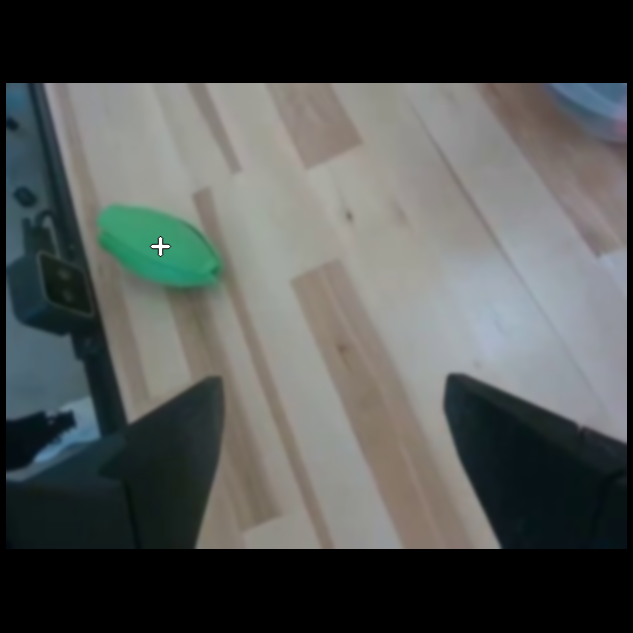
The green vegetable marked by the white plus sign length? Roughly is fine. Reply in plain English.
At its longest, the green vegetable marked by the white plus sign measures roughly 88 millimeters.

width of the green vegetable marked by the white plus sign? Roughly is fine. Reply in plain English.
Width-wise, the green vegetable marked by the white plus sign comes in at 47 millimeters.

